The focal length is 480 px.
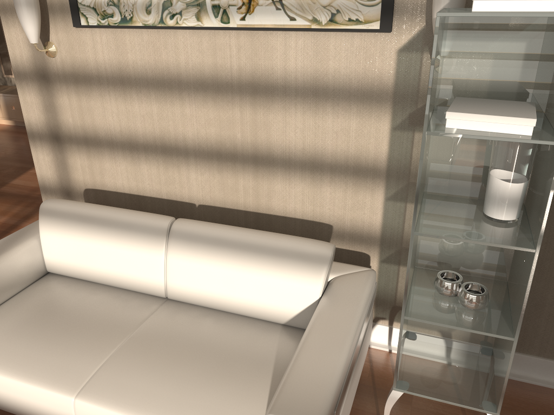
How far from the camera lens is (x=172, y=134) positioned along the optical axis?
7.91 feet

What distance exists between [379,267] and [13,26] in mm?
2233

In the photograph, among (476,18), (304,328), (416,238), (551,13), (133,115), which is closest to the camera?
(551,13)

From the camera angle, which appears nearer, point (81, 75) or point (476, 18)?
point (476, 18)

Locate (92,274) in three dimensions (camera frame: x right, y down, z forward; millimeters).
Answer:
(-872, 318, 2264)

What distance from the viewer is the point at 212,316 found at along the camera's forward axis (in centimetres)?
203

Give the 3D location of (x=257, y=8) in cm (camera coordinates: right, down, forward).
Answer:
(-8, -83, 200)

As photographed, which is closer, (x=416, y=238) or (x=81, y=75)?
(x=416, y=238)

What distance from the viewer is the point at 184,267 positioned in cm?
207

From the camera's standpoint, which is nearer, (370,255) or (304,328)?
(304,328)

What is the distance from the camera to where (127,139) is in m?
2.52

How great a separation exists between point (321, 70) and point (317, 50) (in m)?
0.08

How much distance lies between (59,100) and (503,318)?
2354mm

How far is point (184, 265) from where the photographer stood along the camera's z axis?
81.6 inches

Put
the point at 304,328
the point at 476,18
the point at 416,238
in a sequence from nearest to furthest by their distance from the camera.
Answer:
the point at 476,18 < the point at 416,238 < the point at 304,328

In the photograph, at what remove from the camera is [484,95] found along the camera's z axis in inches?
62.6

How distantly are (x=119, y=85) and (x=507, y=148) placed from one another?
1.82 metres

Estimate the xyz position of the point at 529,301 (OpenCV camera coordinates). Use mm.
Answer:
(1106, 412, 2103)

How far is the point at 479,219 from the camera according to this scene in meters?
1.57

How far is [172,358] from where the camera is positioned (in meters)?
1.80

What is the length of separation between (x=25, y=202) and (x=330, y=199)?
10.2 feet

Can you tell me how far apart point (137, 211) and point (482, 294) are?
1.48m

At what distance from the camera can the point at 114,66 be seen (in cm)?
237
